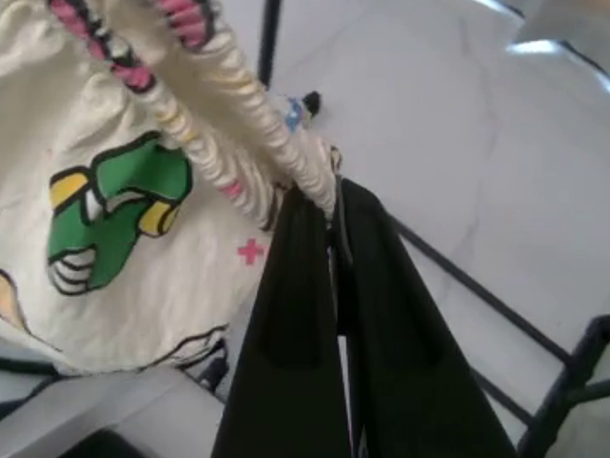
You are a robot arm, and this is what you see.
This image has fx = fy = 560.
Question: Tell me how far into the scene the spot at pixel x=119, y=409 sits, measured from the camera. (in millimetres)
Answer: About 649 mm from the camera.

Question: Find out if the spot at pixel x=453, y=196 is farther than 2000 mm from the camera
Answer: no

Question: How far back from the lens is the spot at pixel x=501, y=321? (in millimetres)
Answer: Maybe 1036 mm.

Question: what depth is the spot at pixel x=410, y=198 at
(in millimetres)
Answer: Looks like 1113 mm.

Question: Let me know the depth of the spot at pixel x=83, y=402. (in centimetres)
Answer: Roughly 62.3 cm from the viewpoint.

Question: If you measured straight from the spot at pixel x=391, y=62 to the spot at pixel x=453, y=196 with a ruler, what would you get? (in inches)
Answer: Roughly 13.6 in.

